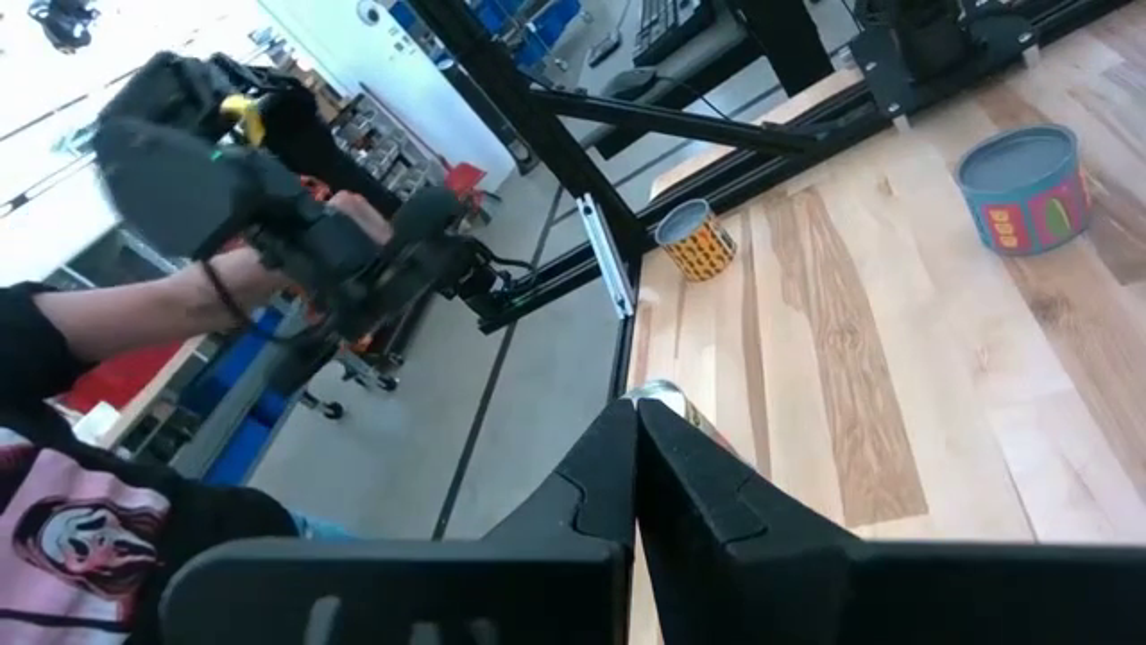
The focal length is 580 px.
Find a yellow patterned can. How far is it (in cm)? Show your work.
Position in the image: (690, 235)
Opposite edges: (673, 211), (716, 273)
Span in pixels = sqrt((716 - 673)^2 + (273 - 211)^2) = 75 px
Physical span: about 8.1 cm
Depth = focal length * physical span / span in pixels = 580 * 8.1 / 75 = 62.6 cm
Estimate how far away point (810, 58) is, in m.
0.86
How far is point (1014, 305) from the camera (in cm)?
36.7
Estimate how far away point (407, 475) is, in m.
2.61
